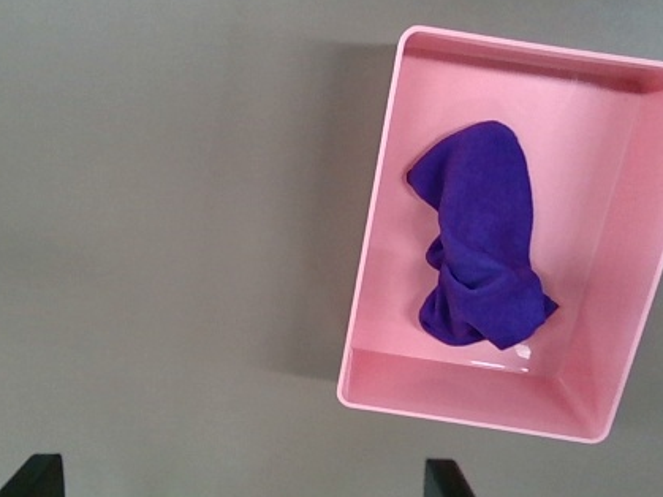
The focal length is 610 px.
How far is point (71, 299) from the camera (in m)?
0.636
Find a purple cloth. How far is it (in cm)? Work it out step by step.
Pixel: (488, 296)
Edge pixels: (450, 137), (495, 346)
Size in the image = √((495 - 450)² + (346 - 137)²) = 214 px
Actual size ≈ 19.8 cm
Depth = focal length · actual size / size in the image = 610 · 19.8 / 214 = 56.4 cm
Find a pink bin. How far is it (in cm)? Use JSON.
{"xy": [611, 127], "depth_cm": 55.0}
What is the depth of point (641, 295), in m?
0.496
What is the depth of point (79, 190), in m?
0.599
